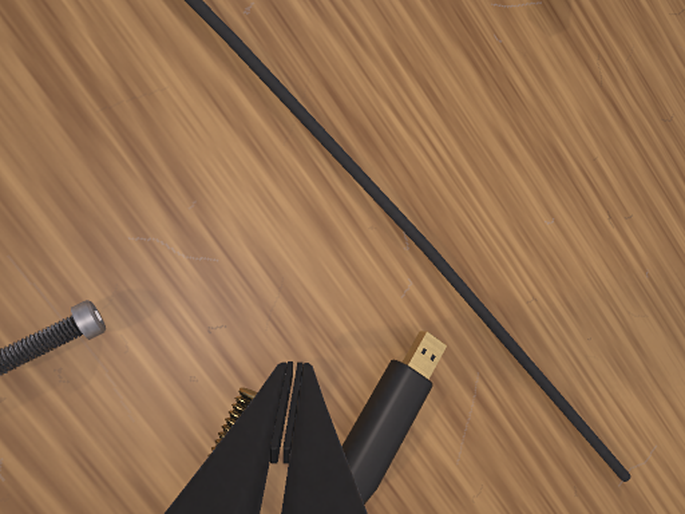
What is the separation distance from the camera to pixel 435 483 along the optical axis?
0.151 metres

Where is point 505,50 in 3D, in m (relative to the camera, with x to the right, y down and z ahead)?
(0.059, -0.075, 0.175)

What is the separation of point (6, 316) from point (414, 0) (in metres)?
0.155

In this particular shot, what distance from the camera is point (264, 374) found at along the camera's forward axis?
0.451 feet

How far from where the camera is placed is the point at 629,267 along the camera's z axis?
0.602 feet

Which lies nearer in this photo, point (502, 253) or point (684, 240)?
point (502, 253)

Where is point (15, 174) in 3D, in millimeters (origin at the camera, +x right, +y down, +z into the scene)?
(-83, -21, 123)

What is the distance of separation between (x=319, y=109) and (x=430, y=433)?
10.7 cm

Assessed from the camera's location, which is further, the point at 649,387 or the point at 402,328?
the point at 649,387

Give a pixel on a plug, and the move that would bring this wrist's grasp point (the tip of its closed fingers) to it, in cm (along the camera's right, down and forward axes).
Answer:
(391,412), offset (2.6, 1.5, 0.9)

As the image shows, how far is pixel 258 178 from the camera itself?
142mm

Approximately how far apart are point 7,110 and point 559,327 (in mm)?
181

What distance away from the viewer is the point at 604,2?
0.192 metres

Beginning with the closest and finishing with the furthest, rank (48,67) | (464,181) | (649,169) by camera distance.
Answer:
(48,67) < (464,181) < (649,169)

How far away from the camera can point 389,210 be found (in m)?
0.151

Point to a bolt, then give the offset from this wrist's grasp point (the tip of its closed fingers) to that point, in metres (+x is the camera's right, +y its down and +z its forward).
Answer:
[54,336], offset (-0.057, -0.010, -0.011)

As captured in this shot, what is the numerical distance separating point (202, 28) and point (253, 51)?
15 millimetres

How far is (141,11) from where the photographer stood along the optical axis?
0.136 m

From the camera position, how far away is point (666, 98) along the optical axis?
198 millimetres
